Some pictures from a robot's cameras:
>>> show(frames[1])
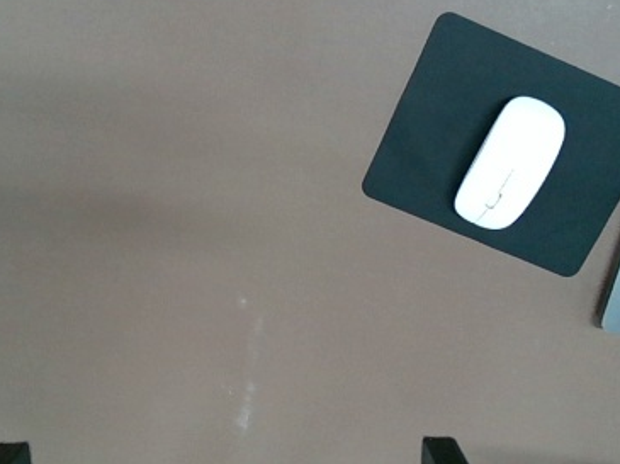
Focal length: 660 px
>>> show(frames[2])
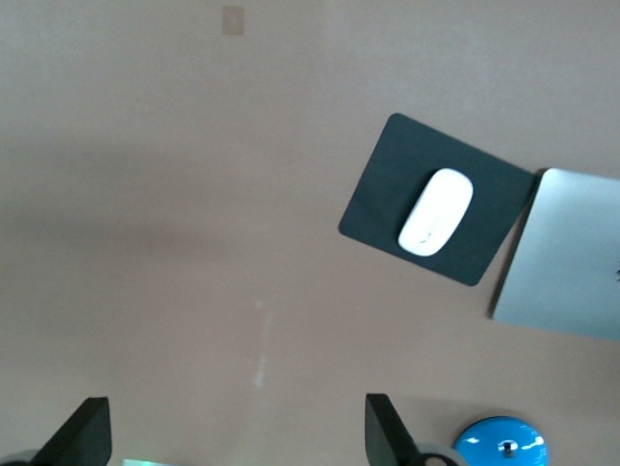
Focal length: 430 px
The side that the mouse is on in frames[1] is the right.
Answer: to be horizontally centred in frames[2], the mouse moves left.
